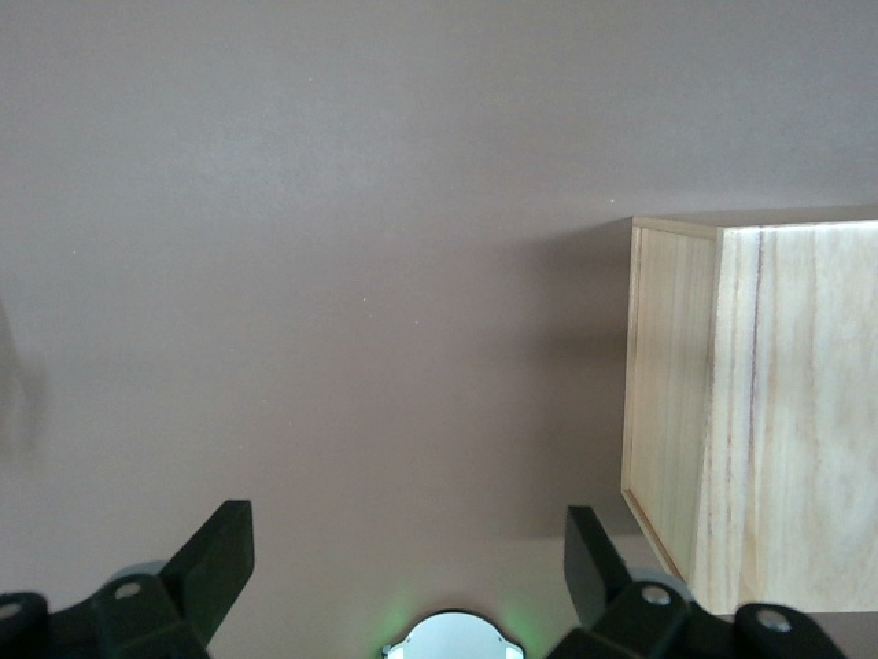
Where in the image do you see the box, and how far from the camera (in centimetres)? Answer: (x=768, y=411), 43cm
